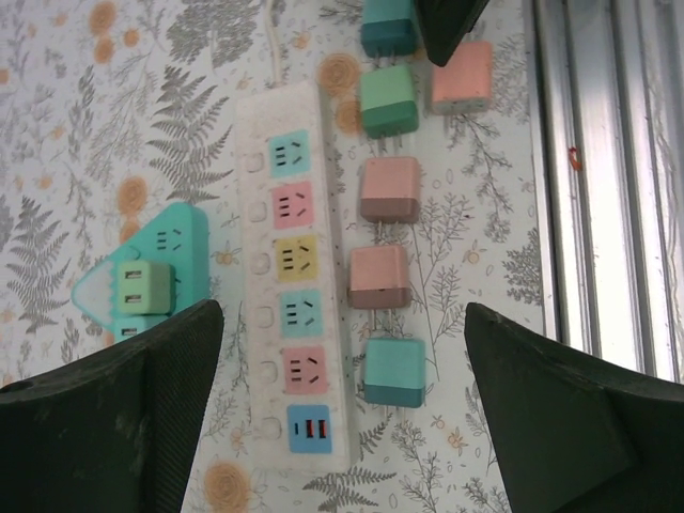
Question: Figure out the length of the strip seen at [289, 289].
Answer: 12 inches.

